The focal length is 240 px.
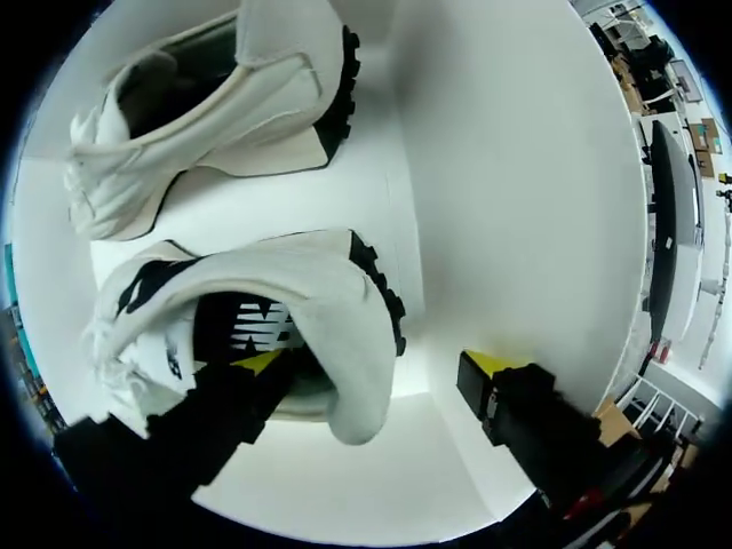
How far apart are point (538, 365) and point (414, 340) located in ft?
0.383

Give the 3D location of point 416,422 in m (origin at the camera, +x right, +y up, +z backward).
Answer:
(0.033, -0.121, -0.157)

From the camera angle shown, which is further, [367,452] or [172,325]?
[367,452]

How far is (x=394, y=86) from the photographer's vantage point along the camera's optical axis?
5.44 inches

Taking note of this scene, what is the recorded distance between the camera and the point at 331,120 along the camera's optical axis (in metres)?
0.124

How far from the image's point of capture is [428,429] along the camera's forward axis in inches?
5.81

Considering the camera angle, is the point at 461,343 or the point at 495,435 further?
the point at 461,343

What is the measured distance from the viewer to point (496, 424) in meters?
0.063

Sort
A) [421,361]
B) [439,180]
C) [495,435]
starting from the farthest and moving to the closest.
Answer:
[421,361], [439,180], [495,435]

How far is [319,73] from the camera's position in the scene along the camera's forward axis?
71mm

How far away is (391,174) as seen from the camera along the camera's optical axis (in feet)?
0.497

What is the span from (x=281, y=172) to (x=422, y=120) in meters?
0.095

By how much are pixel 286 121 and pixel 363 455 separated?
0.206 meters

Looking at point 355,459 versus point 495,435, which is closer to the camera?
point 495,435

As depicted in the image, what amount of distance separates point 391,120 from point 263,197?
10.2 centimetres

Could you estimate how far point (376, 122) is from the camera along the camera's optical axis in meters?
0.144

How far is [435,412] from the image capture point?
0.534 feet

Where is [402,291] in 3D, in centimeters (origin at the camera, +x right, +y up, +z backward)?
(1.9, -1.7, -16.7)

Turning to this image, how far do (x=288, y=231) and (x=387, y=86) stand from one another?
12.7cm

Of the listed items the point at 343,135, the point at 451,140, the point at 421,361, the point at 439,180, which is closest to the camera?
the point at 451,140

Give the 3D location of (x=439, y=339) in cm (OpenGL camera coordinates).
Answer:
(4.3, -4.8, -15.1)

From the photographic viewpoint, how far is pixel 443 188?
114mm

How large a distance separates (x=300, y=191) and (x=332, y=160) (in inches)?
1.16
